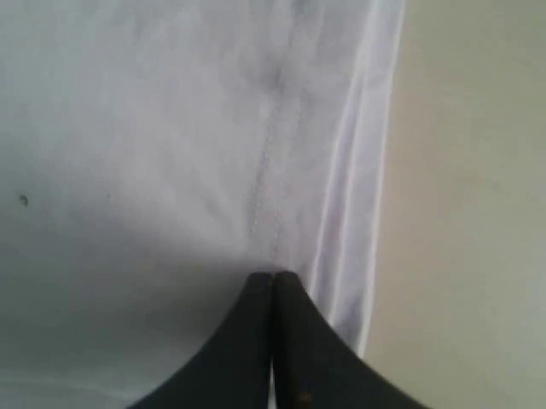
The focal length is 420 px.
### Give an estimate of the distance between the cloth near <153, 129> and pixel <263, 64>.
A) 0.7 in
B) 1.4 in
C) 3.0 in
B

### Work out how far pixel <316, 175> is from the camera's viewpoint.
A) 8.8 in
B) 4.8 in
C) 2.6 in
B

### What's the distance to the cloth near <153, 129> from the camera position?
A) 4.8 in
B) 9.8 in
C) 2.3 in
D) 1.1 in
A

